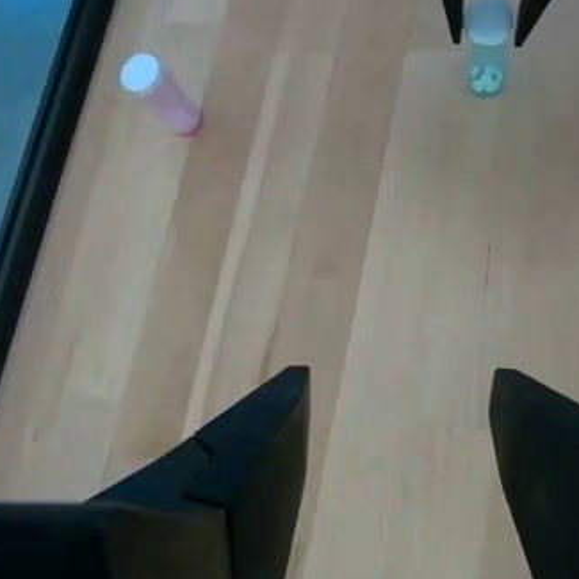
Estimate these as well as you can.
Sweeping a sheet leftward across the whole view, which ends up covered last: the small bottle near x=490, y=9 or the smaller pinkish bottle near x=150, y=81?
The smaller pinkish bottle.
Viewing this photo upside down, on which side of the smaller pinkish bottle near x=150, y=81 does the small bottle near x=490, y=9 appear: left or right?
Left.
